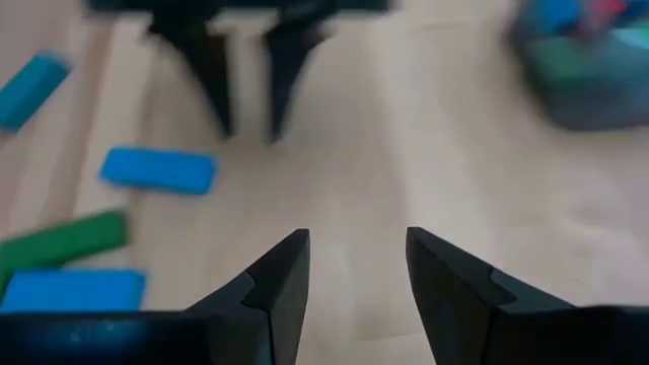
to reach the long blue block at <44, 290> do the jaws go right?
[A] No
[B] Yes
A
With respect to the gripper, is the green block at <62, 243> located on the left or on the right?
[A] left
[B] right
A
How far into the scene is the green block at <62, 243>, counting from the camera?
[A] 20.6 cm
[B] 8.3 cm
[C] 13.1 cm
A
how far in front of the tool tip is the long blue block at <44, 290>, along the approach
[A] 6.4 cm
[B] 25.5 cm
[C] 3.2 cm
[D] 12.7 cm
A
